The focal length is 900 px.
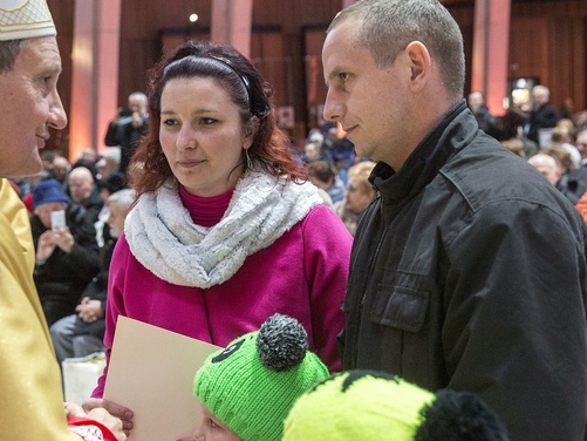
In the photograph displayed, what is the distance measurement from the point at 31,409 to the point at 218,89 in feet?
3.64

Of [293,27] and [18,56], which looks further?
[293,27]

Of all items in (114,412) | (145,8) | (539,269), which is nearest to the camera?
(539,269)

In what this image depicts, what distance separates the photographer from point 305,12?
19007 millimetres

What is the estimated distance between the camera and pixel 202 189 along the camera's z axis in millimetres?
2190

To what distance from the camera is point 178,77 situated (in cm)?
216

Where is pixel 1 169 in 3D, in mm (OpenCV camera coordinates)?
(-478, -84, 1451)

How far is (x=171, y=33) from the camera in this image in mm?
17420

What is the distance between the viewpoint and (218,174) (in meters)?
2.16

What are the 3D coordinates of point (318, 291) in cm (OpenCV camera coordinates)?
(6, 16, 210)

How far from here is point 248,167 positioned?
2.23m

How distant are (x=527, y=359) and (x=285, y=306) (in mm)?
781

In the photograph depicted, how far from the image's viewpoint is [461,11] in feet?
65.9

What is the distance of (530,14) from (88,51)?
11228 mm

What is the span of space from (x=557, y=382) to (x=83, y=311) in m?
3.98

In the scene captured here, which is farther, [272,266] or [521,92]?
[521,92]

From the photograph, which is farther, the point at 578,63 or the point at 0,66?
the point at 578,63

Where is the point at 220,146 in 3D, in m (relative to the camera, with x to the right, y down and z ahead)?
(-0.17, -0.18, 2.14)

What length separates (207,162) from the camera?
84.5 inches

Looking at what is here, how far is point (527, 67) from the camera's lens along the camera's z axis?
67.1 ft

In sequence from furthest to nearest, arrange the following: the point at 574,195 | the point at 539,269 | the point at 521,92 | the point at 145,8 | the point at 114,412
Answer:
the point at 521,92, the point at 145,8, the point at 574,195, the point at 114,412, the point at 539,269

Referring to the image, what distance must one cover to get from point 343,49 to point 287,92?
57.0 feet

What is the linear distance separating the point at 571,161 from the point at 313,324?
457 centimetres
